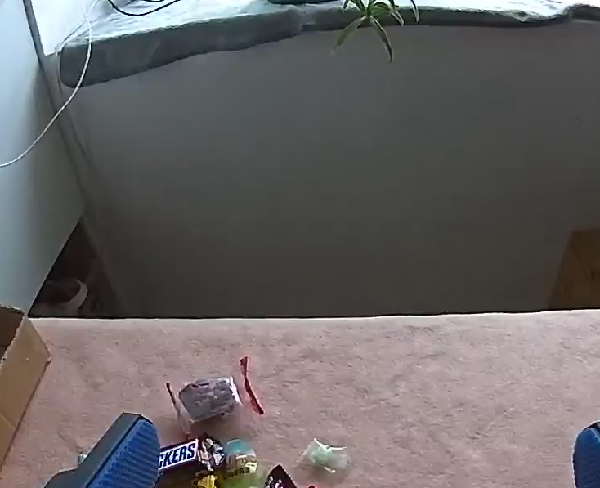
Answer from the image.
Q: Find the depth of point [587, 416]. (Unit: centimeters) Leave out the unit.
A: 35.3
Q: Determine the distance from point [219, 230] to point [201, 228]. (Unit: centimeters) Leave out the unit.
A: 3.6
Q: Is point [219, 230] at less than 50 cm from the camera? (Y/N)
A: N
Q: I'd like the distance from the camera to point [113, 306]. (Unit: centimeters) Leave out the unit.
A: 107.3
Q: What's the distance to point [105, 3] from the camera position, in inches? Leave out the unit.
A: 35.6
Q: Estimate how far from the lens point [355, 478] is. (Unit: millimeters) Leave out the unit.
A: 351
